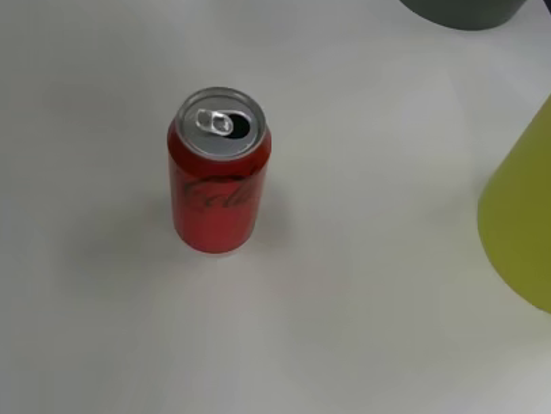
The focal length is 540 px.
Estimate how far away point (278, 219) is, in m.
0.440
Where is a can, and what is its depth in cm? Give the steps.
Position in the image: (219, 155)
Edges: (170, 169), (265, 169)
Size in pixels = 265 − 170 = 95 px
Physical size ≈ 5.9 cm
Depth = focal length × physical size ÷ size in pixels = 540 × 5.9 ÷ 95 = 33.5 cm
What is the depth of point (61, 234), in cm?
41.1
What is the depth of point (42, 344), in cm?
37.6
